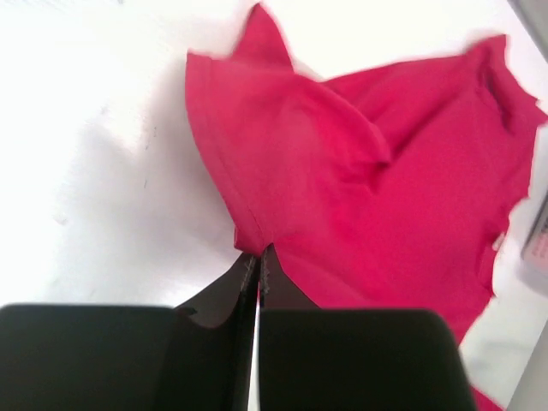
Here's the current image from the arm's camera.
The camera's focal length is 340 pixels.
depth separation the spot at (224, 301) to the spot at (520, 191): 453 millimeters
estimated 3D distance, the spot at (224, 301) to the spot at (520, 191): 612 millimeters
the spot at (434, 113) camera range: 418 millimeters
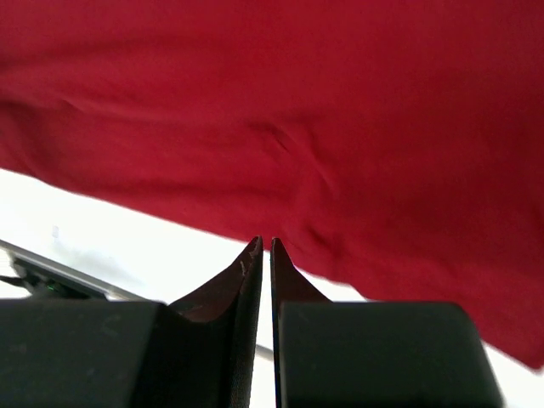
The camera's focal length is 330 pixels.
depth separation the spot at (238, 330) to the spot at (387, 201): 143 millimeters
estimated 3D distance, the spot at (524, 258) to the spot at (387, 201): 83 millimeters
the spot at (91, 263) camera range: 417 millimeters
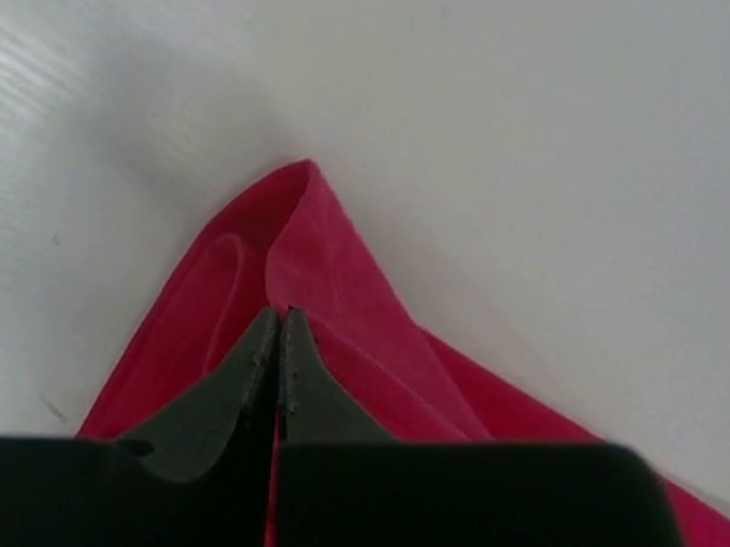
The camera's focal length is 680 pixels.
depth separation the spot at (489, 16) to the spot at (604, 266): 42 millimeters
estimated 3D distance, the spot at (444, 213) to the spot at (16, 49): 159 millimeters
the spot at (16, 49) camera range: 197 millimeters
